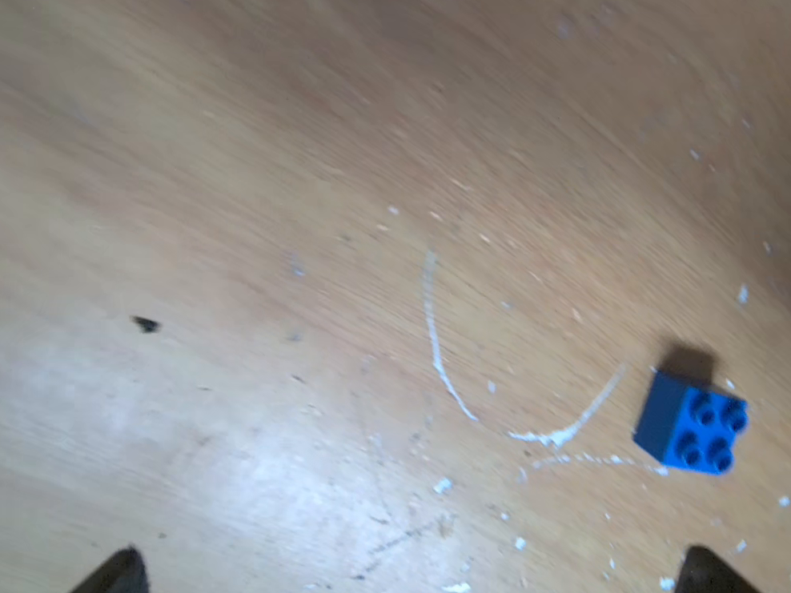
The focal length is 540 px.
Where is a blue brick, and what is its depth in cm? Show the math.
Pixel: (694, 421)
Edge pixels: (677, 467), (705, 389)
Size in pixels = √((705 - 677)² + (467 - 389)²) = 83 px
True size ≈ 3.2 cm
Depth = focal length · true size / size in pixels = 540 · 3.2 / 83 = 20.8 cm
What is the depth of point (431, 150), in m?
0.19
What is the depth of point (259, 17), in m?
0.17
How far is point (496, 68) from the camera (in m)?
0.19
